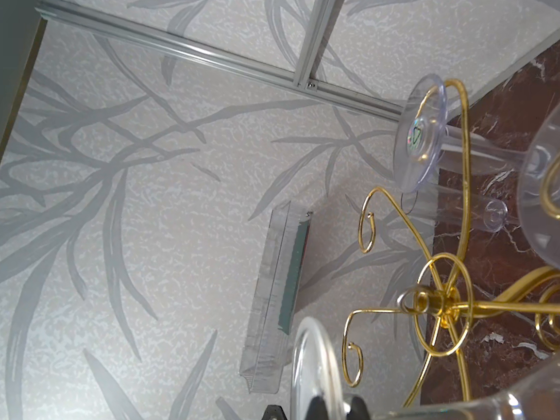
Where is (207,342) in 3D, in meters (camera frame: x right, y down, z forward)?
(-0.151, 0.269, 0.734)

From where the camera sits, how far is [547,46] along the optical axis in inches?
20.05

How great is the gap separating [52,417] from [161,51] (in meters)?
0.741

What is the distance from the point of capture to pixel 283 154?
0.821 metres

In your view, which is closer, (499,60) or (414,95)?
(414,95)

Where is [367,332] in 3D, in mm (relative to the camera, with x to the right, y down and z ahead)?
(218, 284, 770)

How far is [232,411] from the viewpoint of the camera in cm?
71.5

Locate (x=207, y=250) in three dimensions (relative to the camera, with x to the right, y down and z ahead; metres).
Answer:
(-0.155, 0.086, 0.765)

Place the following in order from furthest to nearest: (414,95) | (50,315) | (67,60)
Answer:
(67,60), (50,315), (414,95)

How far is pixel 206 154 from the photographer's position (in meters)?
0.801

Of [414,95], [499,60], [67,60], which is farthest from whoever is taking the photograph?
[67,60]

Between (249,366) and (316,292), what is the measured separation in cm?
21.0

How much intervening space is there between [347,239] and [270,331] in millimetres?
273

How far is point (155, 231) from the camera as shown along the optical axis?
0.761m

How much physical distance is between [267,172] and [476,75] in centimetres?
51.6

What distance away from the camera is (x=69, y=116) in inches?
30.85

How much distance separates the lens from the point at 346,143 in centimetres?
84.4

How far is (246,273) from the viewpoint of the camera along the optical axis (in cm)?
76.6

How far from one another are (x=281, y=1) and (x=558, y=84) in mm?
502

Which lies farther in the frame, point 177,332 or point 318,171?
point 318,171

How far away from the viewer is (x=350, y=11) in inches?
24.01

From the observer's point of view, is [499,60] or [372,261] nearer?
[499,60]

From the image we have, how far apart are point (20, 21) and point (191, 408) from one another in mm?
806
